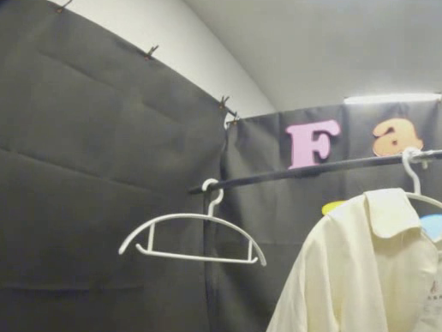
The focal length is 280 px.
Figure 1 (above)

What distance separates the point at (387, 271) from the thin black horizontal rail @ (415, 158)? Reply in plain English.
The segment joining the point at (387, 271) and the thin black horizontal rail @ (415, 158) has a length of 9.3 inches.

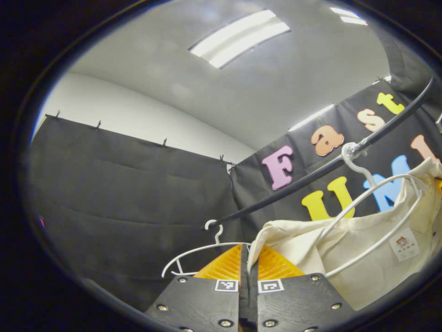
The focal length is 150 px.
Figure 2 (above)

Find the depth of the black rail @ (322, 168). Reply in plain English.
The depth of the black rail @ (322, 168) is 8.8 inches.

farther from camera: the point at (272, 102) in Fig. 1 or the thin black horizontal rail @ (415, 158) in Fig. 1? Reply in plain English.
From the camera's viewpoint, the farther of the point at (272, 102) in Fig. 1 and the thin black horizontal rail @ (415, 158) in Fig. 1 is the point at (272, 102) in Fig. 1.

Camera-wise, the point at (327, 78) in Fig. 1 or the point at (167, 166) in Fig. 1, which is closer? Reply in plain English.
Of the point at (167, 166) in Fig. 1 and the point at (327, 78) in Fig. 1, the one nearer the lens is the point at (167, 166) in Fig. 1.

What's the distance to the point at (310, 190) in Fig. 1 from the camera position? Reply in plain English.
The image puts the point at (310, 190) in Fig. 1 at a depth of 46.2 inches.

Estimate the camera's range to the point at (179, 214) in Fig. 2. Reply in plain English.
The estimated depth of the point at (179, 214) in Fig. 2 from the camera is 34.3 inches.

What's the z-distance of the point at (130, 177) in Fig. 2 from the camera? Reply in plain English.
The image puts the point at (130, 177) in Fig. 2 at a depth of 32.2 inches.

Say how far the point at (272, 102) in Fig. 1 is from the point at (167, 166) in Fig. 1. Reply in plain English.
A straight line from the point at (272, 102) in Fig. 1 to the point at (167, 166) in Fig. 1 would be 90.9 inches long.

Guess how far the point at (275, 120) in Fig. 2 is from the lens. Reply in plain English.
In camera coordinates, the point at (275, 120) in Fig. 2 has a depth of 91.7 inches.

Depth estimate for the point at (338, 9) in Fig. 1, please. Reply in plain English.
Relative to the camera, the point at (338, 9) in Fig. 1 sits at a depth of 66.4 inches.

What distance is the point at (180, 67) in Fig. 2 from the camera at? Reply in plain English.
The distance between the camera and the point at (180, 67) in Fig. 2 comes out to 54.9 inches.

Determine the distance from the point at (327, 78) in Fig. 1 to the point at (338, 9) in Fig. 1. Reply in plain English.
The distance separating the point at (327, 78) in Fig. 1 and the point at (338, 9) in Fig. 1 is roughly 38.1 inches.

